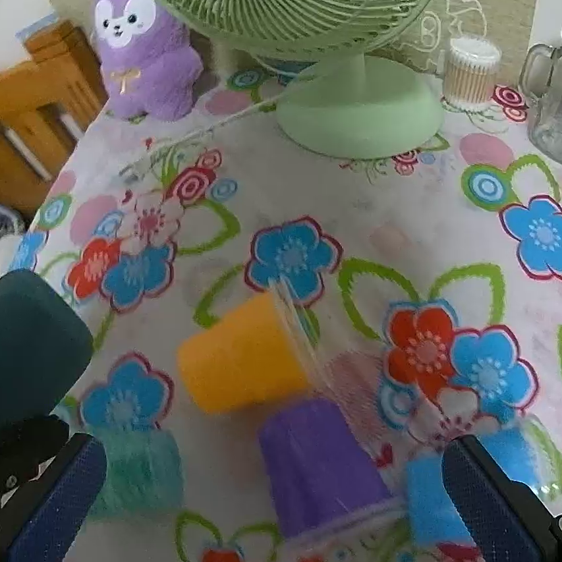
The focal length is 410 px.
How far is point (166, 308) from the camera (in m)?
0.324
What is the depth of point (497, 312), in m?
0.269
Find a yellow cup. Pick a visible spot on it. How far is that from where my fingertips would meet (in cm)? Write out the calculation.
Where the fingertips would meet: at (276, 433), depth ≈ 12.9 cm
Yellow cup: at (252, 358), depth ≈ 22.9 cm
Ahead = object depth - fingertip depth = 22.9 - 12.9 = 10.0 cm
Right of the fingertips ≈ -1.3 cm
Down from the fingertips ≈ -1.6 cm
Straight-line distance = √(ahead² + right² + down²) = √(10.0² + (-1.3)² + (-1.6)²) = 10.2 cm
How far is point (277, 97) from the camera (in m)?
0.381
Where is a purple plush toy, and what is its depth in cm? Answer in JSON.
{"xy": [149, 63], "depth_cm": 36.4}
